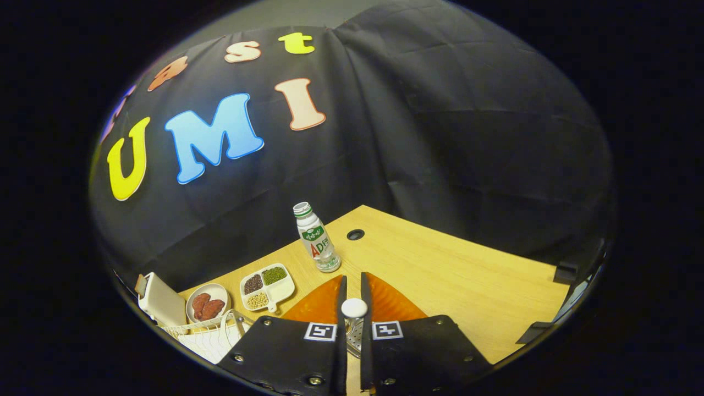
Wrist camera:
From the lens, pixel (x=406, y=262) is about 37.3 cm away.
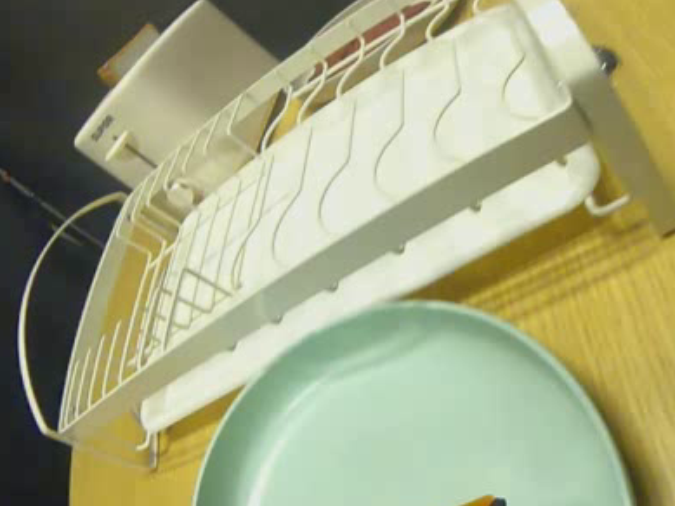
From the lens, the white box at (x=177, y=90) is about 46.9 cm away.
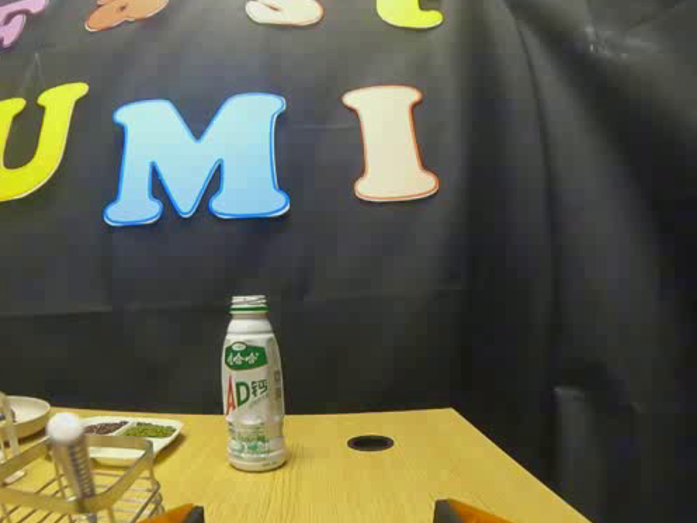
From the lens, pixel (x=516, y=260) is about 86.0 cm away.
